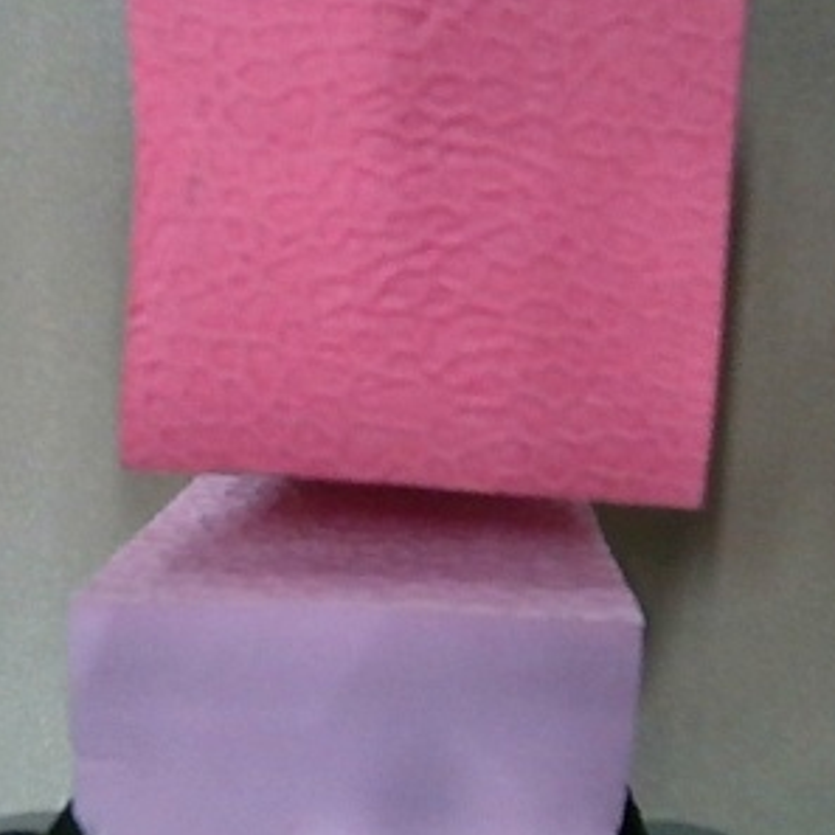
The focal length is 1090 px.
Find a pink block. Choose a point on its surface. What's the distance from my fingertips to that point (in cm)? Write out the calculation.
Where the fingertips would meet: pixel (367, 798), depth ≈ 16.4 cm
Pink block: pixel (437, 99), depth ≈ 10.6 cm
Ahead = object depth − fingertip depth = 10.6 − 16.4 = -5.8 cm
Right of the fingertips ≈ 1.0 cm
Down from the fingertips ≈ -9.0 cm
Distance = √(ahead² + right² + down²) = √((-5.8)² + 1.0² + (-9.0)²) = 10.8 cm
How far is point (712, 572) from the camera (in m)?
0.170
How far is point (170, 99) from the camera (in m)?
0.105
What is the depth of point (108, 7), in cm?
16.0
